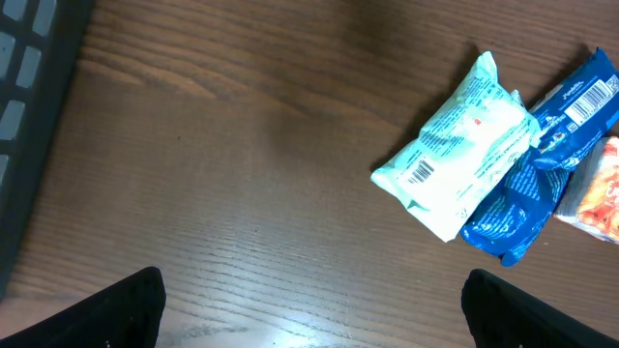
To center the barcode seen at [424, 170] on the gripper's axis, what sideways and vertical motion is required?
8.6 cm right, 3.1 cm down

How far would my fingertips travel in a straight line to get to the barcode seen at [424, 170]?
17.2 cm

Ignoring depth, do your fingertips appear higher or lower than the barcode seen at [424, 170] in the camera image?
lower

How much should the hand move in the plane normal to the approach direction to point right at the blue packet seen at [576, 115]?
20.4 cm right, 0.8 cm up

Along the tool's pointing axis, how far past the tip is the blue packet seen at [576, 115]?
16.5 cm

